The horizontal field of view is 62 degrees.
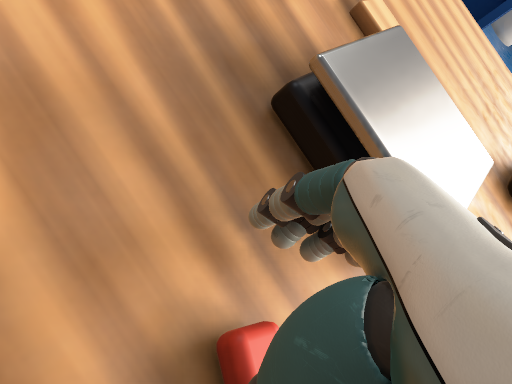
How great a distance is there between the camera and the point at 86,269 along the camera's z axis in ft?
0.60

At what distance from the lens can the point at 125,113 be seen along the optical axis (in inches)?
8.89

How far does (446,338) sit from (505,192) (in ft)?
1.58

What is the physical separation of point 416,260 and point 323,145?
194 mm

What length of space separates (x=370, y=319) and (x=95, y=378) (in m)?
0.12

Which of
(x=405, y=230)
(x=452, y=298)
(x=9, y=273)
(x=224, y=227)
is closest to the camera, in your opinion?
(x=452, y=298)

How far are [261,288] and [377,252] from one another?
0.446ft

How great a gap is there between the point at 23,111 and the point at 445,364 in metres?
0.19

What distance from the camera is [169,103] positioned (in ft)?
0.81

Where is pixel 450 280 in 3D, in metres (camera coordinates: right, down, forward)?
(0.037, 0.017, 0.082)

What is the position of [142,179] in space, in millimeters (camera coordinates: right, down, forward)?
(-57, -6, 216)

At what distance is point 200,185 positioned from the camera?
236mm

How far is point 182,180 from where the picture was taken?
0.23 m

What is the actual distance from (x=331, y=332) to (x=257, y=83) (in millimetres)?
232

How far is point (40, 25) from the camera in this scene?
0.22m

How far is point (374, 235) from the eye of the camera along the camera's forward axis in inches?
4.25

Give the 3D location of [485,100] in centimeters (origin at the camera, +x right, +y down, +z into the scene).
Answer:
(30.6, -12.2, 57.2)

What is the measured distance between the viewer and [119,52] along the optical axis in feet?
0.79

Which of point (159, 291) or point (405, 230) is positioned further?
point (159, 291)

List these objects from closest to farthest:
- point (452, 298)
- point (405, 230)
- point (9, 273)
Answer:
1. point (452, 298)
2. point (405, 230)
3. point (9, 273)

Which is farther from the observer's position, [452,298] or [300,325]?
[300,325]

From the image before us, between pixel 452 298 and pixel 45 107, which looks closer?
pixel 452 298

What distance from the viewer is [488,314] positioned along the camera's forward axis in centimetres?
7.3
